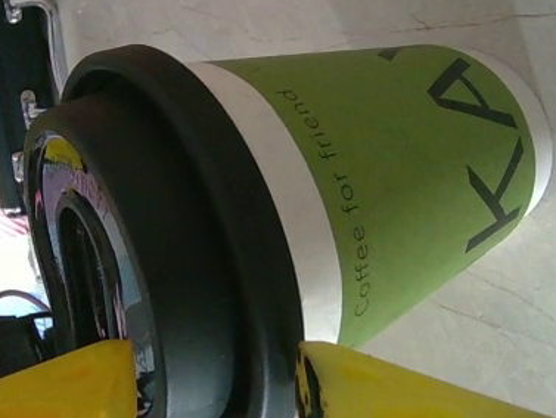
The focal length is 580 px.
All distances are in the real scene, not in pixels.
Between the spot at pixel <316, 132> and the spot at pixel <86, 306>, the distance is 0.07 m.
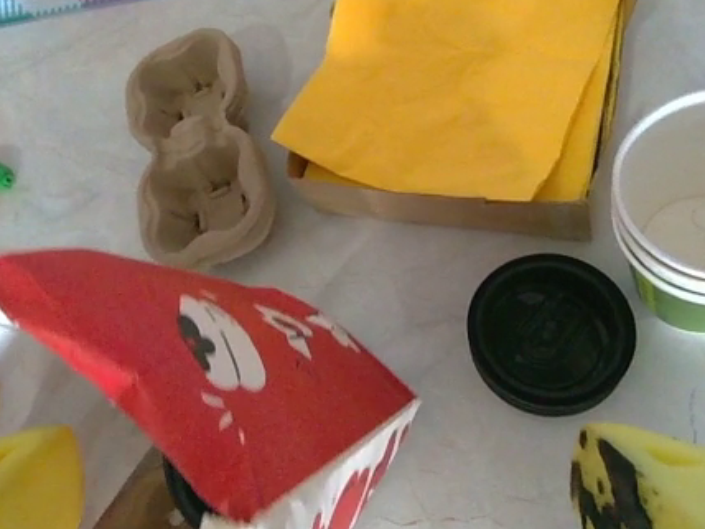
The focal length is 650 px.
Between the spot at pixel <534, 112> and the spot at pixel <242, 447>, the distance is 0.33 m.
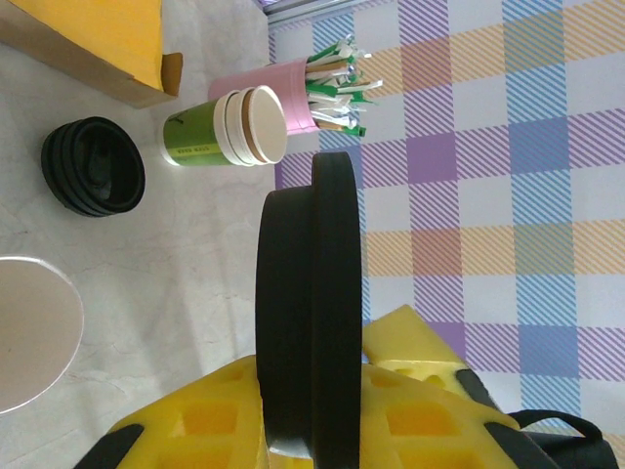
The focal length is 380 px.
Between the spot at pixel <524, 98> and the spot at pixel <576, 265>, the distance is 0.30 m.
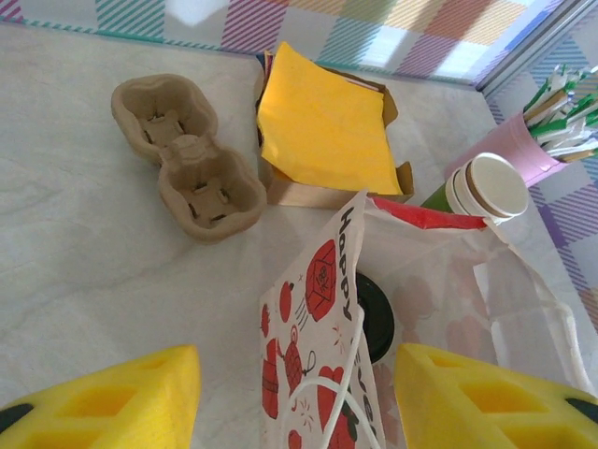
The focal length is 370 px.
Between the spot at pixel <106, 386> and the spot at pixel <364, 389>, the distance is 0.13 m.
